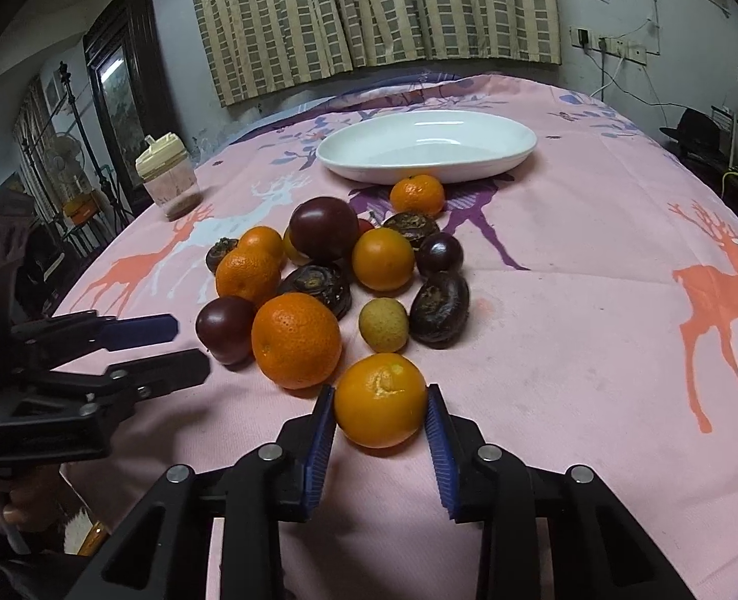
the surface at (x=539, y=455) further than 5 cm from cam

Yep.

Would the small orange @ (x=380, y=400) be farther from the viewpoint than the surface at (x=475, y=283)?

Nope.

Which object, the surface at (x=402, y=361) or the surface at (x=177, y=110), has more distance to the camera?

The surface at (x=177, y=110).

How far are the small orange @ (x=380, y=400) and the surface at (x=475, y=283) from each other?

10.7 cm.

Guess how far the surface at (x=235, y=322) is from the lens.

15.8 cm.

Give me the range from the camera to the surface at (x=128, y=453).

12.9 cm.

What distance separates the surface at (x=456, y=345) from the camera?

15.1 cm.

